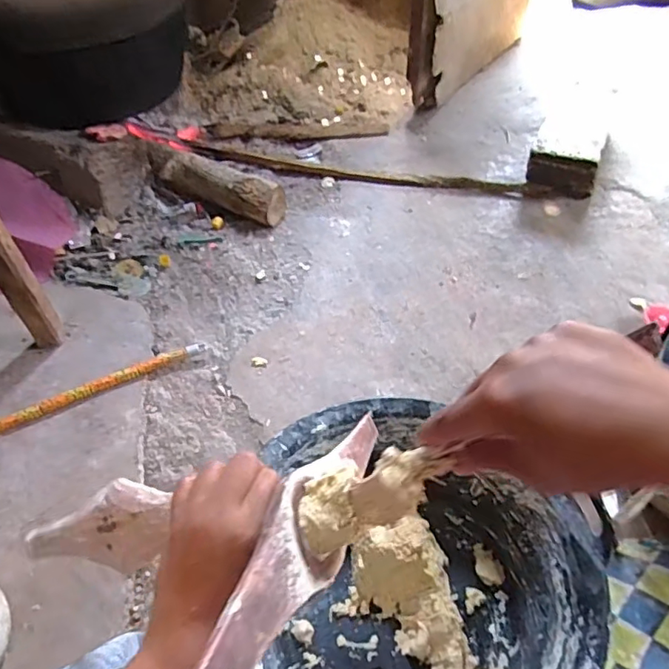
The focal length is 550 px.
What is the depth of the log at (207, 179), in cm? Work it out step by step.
Opposite edges: (147, 156), (286, 210)
Real size ≈ 36.1 cm
Size in the image = sqrt((286 - 147)^2 + (210 - 156)^2) = 149 px
Distance from the camera = focal length * real size / size in the image = 550 * 36.1 / 149 = 133.3 cm
